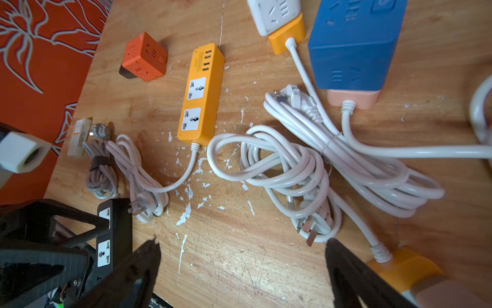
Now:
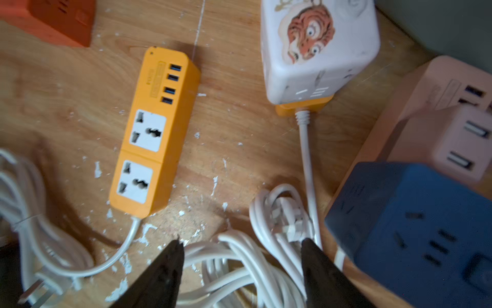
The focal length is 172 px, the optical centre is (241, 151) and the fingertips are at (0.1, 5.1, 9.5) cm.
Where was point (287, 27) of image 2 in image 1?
out of view
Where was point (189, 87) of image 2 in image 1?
[217, 59]
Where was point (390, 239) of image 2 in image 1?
[324, 23]
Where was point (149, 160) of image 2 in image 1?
[198, 103]
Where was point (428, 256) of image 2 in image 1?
[348, 17]
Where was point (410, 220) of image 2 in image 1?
[333, 9]
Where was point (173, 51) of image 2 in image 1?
[207, 45]
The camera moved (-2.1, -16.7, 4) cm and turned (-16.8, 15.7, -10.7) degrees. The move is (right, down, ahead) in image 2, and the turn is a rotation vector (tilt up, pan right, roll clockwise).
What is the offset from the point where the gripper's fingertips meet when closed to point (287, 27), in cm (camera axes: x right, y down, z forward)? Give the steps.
Match in image 1: out of view, so can't triangulate
Depth ~ 9.2 cm
Right of the camera ~ 2.5 cm
Down from the camera ~ -6.1 cm
Offset = (right, down, depth) - fingertips = (2.5, -6.1, 9.2) - (0.1, 5.1, 9.5) = (2.4, -11.2, -0.3) cm
Between the fingers? no
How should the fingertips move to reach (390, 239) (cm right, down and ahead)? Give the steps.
Match in image 1: (324, 23)
Lens distortion: small, but non-square pixels can throw off triangulation
Depth ~ 8.5 cm
Right of the camera ~ 7.4 cm
Down from the camera ~ 4.0 cm
Offset = (right, down, depth) - fingertips = (7.4, 4.0, 8.5) - (0.1, 5.1, 9.5) = (7.3, -1.1, -1.0) cm
Between the fingers? no
